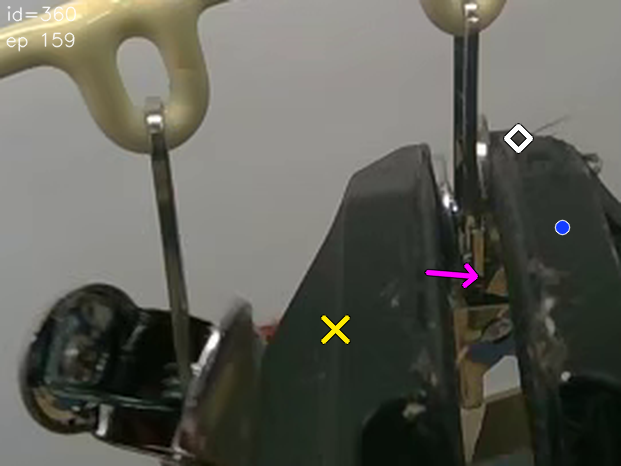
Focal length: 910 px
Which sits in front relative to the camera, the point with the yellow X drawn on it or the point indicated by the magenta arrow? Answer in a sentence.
Checking the point with the yellow X drawn on it against the point indicated by the magenta arrow, the one with less depth is the point with the yellow X drawn on it.
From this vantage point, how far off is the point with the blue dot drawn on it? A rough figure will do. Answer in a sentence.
The point with the blue dot drawn on it appears at a camera distance of 8 cm.
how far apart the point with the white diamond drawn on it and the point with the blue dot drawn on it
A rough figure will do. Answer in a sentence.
distance from the point with the white diamond drawn on it to the point with the blue dot drawn on it is roughly 2 cm
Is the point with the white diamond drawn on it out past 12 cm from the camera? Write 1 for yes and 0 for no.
0
